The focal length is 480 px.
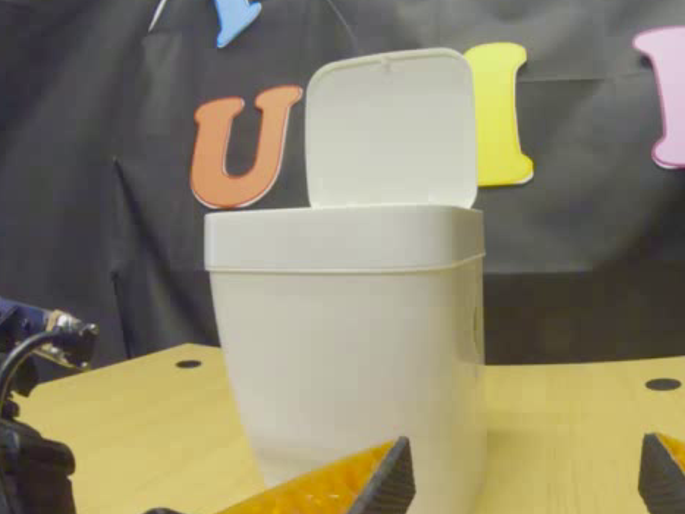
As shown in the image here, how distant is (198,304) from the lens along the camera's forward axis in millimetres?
1139

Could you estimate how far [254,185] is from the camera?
1.052 m

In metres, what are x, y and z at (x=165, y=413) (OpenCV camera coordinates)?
(-0.300, 0.262, 0.660)

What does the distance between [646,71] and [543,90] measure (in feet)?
0.634

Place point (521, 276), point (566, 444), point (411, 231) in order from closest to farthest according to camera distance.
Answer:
1. point (411, 231)
2. point (566, 444)
3. point (521, 276)

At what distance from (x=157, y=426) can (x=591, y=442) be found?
57.9 cm

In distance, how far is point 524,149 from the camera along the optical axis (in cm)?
74.9

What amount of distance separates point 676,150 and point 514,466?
60.5 cm

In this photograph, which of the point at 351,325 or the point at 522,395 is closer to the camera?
the point at 351,325

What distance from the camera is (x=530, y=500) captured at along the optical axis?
353 mm

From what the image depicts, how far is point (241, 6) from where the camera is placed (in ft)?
3.738

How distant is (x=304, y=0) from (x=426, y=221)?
1.016m

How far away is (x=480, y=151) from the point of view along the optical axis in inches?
31.24

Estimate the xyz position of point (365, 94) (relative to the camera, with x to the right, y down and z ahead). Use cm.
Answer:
(1.6, -20.1, 49.4)

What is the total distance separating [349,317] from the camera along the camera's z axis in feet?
1.027

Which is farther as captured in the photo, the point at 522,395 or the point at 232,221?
the point at 522,395

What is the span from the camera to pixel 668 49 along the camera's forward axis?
58.6 centimetres

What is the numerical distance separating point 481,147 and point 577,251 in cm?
27.4

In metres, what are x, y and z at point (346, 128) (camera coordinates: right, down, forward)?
(-0.002, -0.159, 0.508)

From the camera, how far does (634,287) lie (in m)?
0.660

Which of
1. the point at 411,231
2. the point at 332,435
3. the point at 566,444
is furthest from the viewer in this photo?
the point at 566,444

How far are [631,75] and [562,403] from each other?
2.087ft

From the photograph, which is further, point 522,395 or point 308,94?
point 522,395
